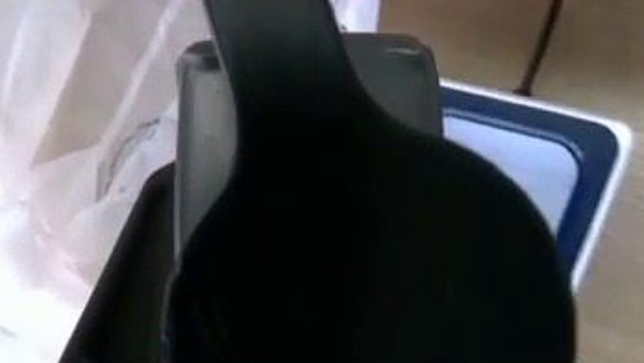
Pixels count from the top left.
[request] Where along the depth axis is point (12,263), counting from the camera in cm? Number only.
[reply] 33.2
[request] From where this photo was taken, how far away is point (557,145) in cm? Number only.
[reply] 27.0
[request] How far from the camera would you say point (86,202) is in cm? Number only.
[reply] 37.5
[request] Not the pixel distance, the real one: how far is point (609,337) from point (619,280) in cm? Number only.
[reply] 2.7
[request] What's the as-the-crow-flies distance from point (606,332) to point (86,202) in cm? Number only.
[reply] 29.8
[request] Estimate the camera's range to point (609,337). (Unit: cm) Number only.
[reply] 29.4
[request] How far into the scene is point (619,280), counting from the camera in cm? Number only.
[reply] 29.7
